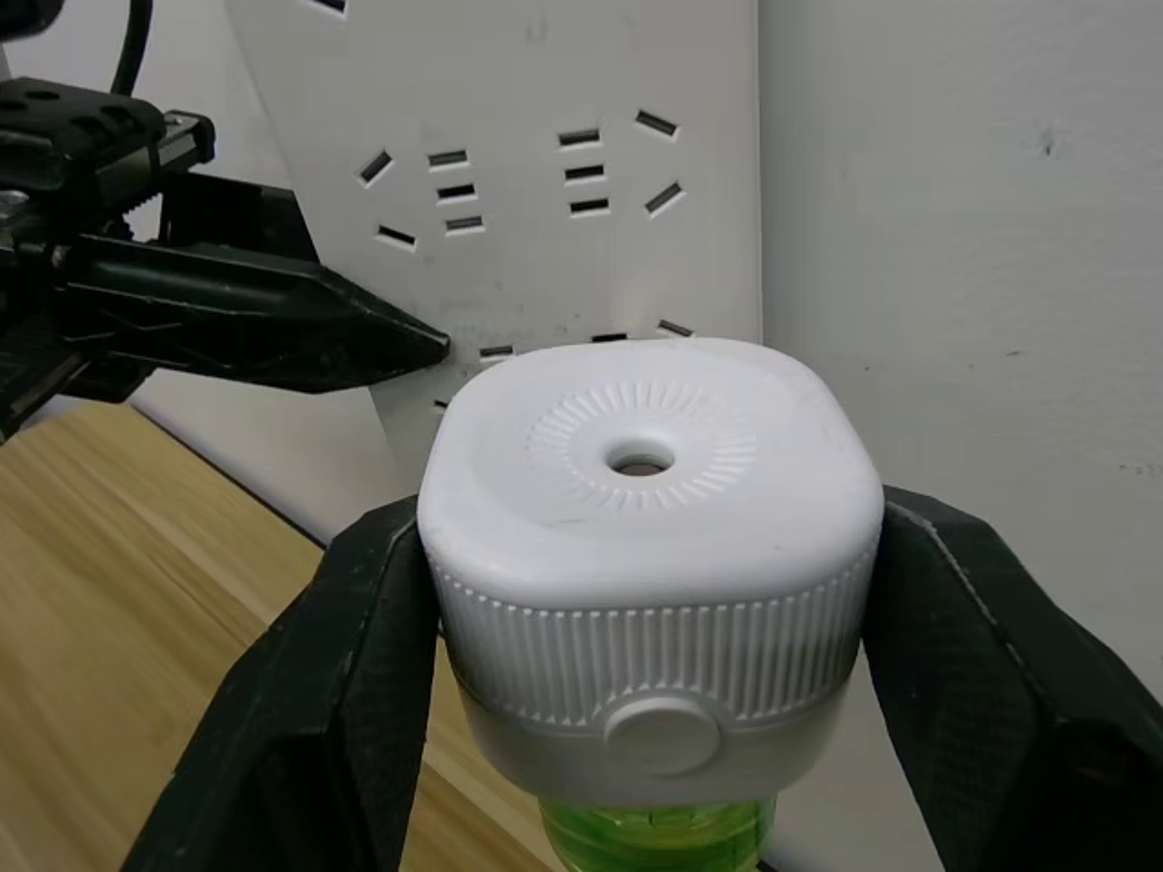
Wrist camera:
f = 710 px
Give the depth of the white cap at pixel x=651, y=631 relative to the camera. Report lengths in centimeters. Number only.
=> 7.1
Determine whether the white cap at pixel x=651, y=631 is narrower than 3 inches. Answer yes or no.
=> yes
